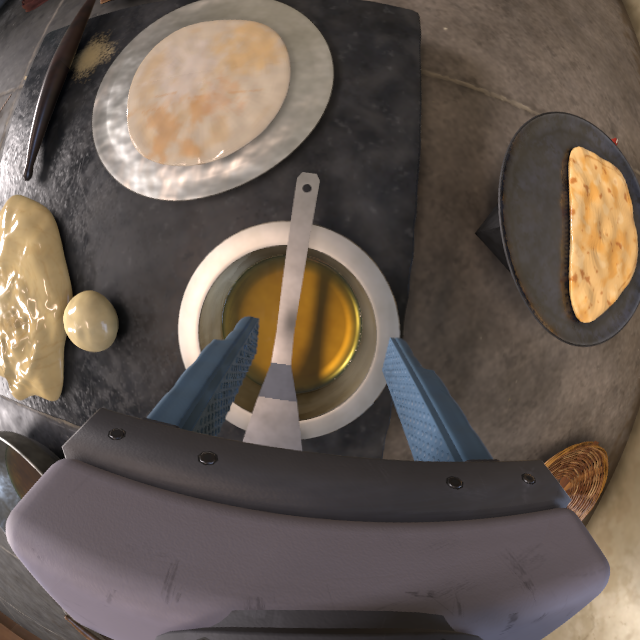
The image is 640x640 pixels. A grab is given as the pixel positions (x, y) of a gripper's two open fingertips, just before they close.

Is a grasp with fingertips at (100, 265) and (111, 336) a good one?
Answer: No

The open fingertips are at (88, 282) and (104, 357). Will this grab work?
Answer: Yes

